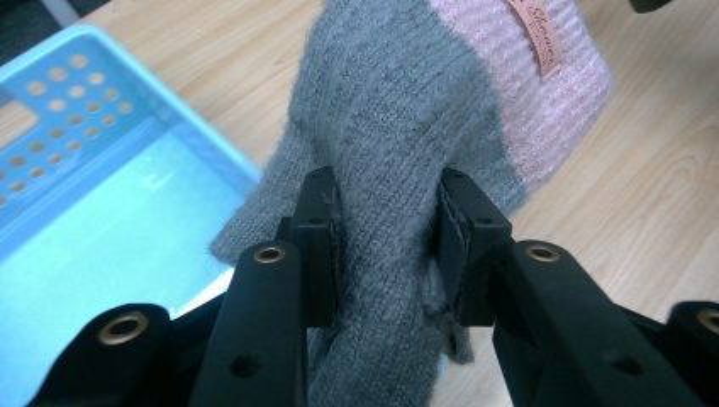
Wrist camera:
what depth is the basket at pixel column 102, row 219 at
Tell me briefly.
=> It's about 27.1cm away.
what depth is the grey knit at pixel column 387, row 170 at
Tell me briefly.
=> It's about 8.7cm away.
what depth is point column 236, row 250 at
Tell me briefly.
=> It's about 11.1cm away.
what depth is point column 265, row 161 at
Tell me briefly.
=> It's about 28.6cm away.
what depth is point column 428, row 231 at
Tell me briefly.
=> It's about 9.1cm away.
